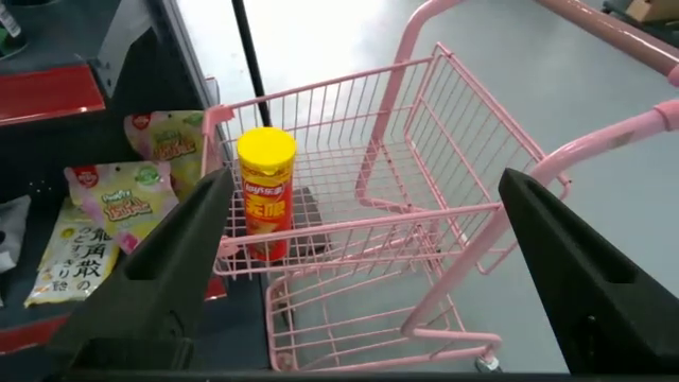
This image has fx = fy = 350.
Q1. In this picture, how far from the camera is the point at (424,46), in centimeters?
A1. About 220.2 cm from the camera.

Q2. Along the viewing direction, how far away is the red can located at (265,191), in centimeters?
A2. The camera is 43.0 cm from the red can located at (265,191).

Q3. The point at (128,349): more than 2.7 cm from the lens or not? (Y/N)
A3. Y

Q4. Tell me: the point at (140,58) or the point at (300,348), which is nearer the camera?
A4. The point at (140,58), I think.

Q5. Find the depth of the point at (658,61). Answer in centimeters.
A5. Maybe 39.4 cm.

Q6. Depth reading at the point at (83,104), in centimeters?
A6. 33.7 cm or so.

